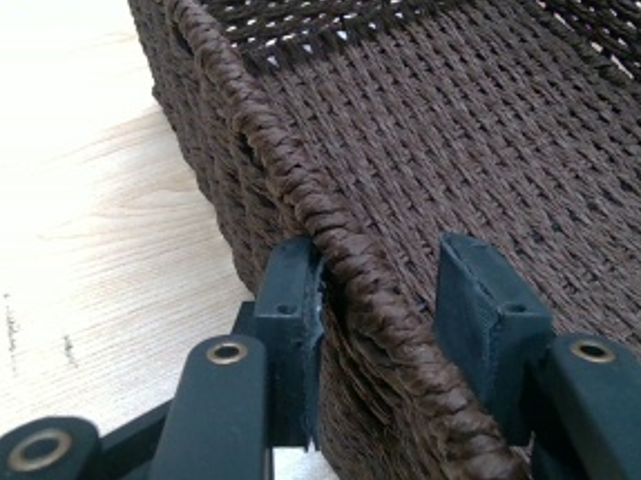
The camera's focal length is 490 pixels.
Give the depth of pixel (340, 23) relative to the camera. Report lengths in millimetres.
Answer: 295 millimetres
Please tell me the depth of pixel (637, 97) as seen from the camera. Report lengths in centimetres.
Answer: 27.3 centimetres
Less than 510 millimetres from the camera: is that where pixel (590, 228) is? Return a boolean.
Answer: true
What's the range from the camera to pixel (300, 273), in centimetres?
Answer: 8.7 centimetres
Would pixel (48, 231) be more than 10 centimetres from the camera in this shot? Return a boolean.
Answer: true
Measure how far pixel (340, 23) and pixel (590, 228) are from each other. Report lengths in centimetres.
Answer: 18.4 centimetres
